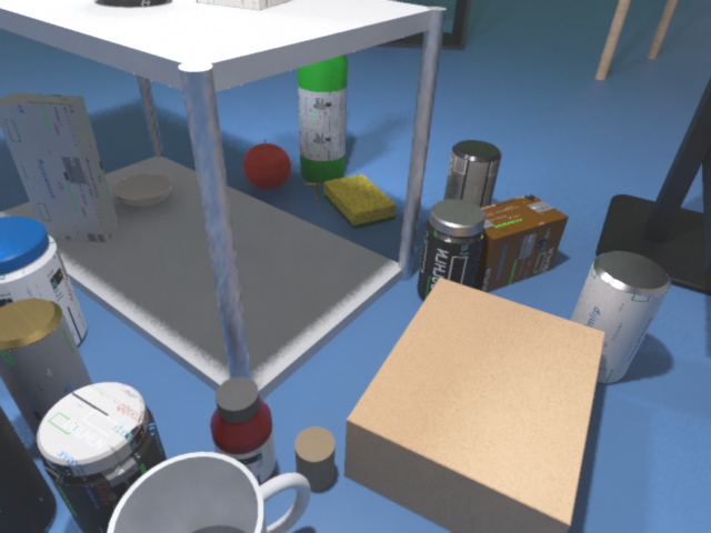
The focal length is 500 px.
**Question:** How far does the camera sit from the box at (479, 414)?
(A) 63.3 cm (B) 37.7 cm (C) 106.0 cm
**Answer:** B

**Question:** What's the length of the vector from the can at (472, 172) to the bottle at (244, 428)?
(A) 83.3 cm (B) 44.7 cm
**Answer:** B

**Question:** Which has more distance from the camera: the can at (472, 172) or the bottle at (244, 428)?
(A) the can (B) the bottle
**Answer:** A

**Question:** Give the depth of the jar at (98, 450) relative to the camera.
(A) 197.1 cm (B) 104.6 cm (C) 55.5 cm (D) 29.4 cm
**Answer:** D

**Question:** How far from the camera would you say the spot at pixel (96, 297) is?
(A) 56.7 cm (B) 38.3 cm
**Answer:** A

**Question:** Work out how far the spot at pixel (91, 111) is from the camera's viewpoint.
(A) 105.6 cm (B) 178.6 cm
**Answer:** A

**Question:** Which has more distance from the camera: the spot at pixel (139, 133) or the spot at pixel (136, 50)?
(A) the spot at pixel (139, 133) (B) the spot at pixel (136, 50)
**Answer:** A

